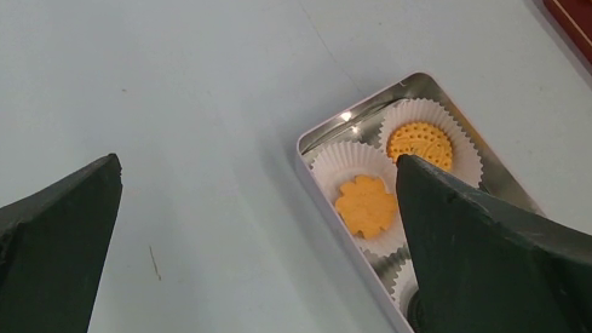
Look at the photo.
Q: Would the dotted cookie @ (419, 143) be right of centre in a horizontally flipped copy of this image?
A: No.
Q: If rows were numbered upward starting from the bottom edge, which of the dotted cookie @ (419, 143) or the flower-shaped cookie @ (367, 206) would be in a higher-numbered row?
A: The dotted cookie.
